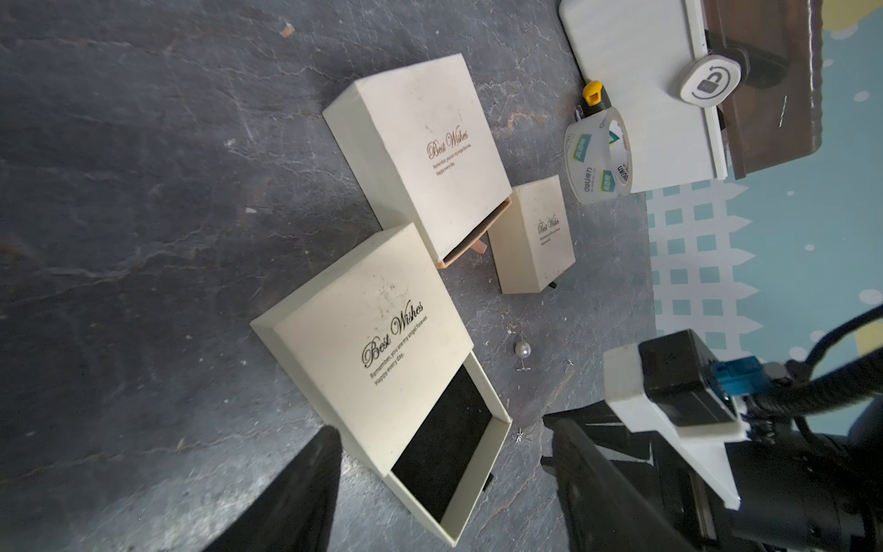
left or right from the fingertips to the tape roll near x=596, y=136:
right
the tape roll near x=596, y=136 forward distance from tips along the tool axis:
322 millimeters
